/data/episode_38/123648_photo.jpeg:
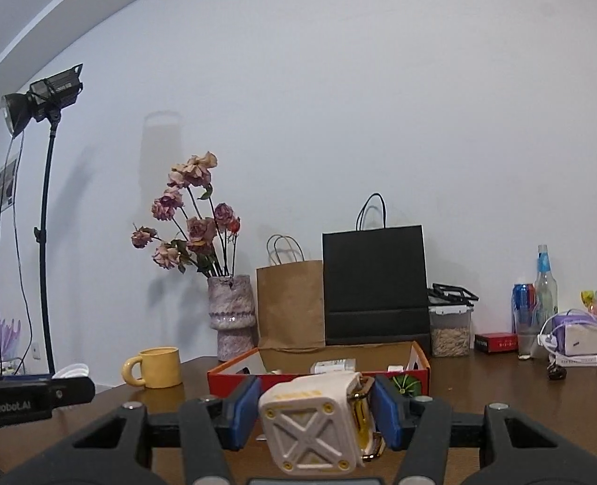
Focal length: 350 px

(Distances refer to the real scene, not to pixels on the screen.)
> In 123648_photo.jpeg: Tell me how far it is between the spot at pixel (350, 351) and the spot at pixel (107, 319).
Close to 103.7 cm.
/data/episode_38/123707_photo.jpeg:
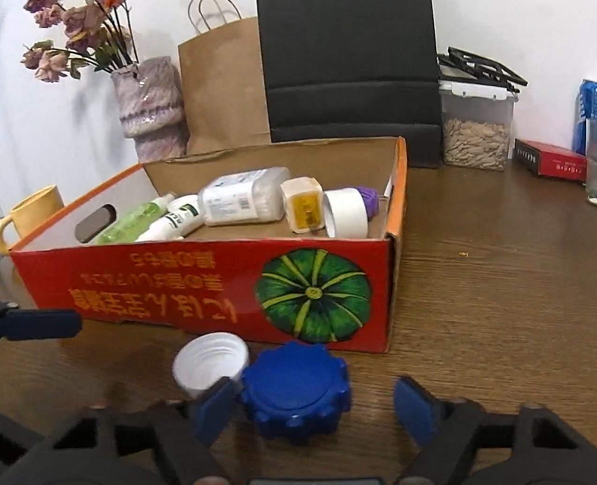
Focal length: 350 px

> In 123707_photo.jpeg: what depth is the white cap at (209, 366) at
Close to 17.0 cm.
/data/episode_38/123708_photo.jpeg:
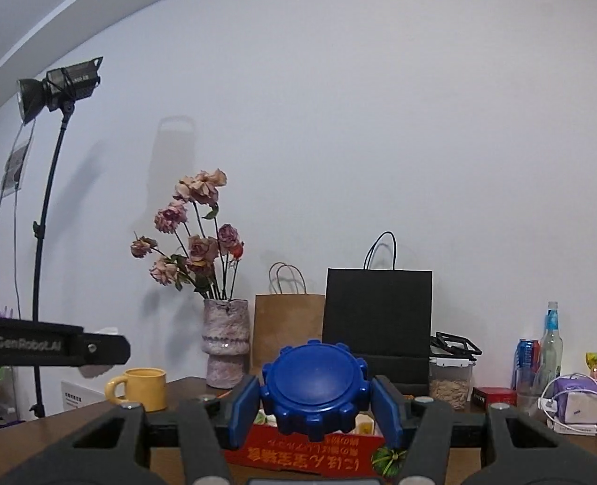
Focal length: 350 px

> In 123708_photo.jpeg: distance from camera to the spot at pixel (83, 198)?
About 133.2 cm from the camera.
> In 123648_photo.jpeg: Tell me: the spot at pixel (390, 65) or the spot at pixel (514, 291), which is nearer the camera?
The nearer one is the spot at pixel (514, 291).
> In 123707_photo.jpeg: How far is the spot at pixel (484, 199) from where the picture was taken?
It's roughly 35.0 cm from the lens.
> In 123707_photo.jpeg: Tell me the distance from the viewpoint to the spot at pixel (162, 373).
Looks like 18.6 cm.
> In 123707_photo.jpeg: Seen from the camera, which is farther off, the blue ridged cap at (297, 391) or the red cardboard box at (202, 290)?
My answer is the red cardboard box.
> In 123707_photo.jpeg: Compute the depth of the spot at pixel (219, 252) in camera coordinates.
Maybe 16.8 cm.
